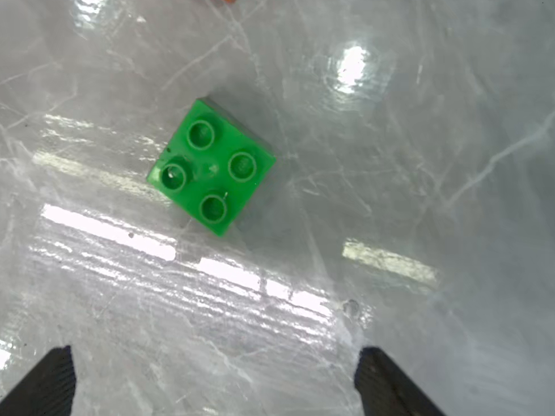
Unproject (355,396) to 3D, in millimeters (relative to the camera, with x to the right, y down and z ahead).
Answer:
(28, 67, 168)

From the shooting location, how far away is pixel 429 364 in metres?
0.165

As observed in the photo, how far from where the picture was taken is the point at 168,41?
0.130 meters

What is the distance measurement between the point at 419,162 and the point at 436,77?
0.028m

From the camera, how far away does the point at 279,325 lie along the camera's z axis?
0.159 m

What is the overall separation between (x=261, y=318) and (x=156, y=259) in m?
0.047

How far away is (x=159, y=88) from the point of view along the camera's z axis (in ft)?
0.438

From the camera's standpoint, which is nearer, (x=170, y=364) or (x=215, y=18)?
(x=215, y=18)

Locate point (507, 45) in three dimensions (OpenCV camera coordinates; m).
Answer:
(0.075, -0.052, 0.136)

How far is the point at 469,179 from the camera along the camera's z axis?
0.147m

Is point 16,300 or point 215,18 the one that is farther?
point 16,300

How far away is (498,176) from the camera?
147mm

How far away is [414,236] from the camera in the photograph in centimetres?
15.2

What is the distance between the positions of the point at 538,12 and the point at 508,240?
73 mm

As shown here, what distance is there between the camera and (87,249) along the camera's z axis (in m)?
0.148

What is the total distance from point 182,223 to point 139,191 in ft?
0.068

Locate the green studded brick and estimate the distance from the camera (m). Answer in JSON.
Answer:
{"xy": [210, 168], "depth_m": 0.122}

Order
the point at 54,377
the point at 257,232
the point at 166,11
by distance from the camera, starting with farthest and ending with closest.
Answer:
the point at 257,232 > the point at 166,11 > the point at 54,377
